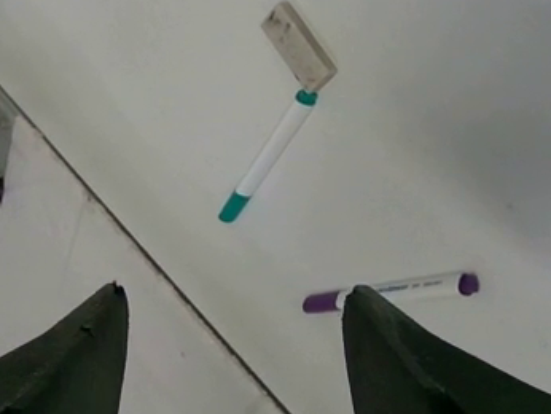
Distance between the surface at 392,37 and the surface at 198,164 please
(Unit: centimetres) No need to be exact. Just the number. 18
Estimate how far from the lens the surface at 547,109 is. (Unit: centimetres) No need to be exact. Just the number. 30
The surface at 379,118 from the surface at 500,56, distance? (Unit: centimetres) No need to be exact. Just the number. 8
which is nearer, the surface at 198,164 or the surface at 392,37 surface at 392,37
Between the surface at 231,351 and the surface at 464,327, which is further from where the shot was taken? surface at 231,351
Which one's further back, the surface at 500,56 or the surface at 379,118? surface at 379,118
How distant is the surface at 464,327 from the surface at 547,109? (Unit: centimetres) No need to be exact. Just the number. 13
